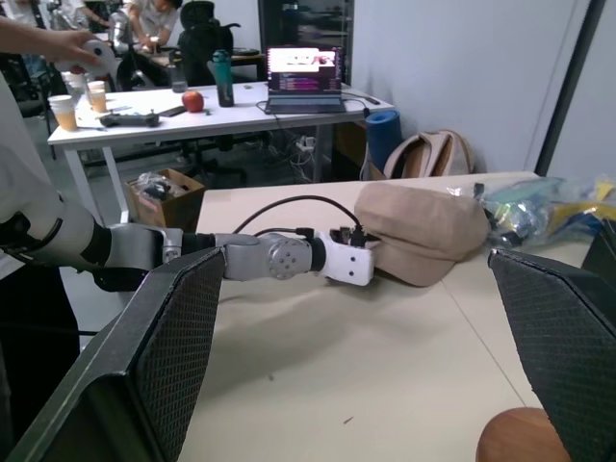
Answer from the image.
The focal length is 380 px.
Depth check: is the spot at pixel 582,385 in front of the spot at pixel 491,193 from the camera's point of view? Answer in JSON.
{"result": true}

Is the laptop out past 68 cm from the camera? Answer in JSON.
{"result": true}

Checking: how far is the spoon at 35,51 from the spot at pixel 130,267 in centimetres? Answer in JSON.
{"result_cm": null}

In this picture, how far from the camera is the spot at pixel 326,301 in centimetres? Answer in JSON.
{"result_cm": 53.1}

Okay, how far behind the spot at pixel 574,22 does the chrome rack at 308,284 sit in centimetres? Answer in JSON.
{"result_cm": null}

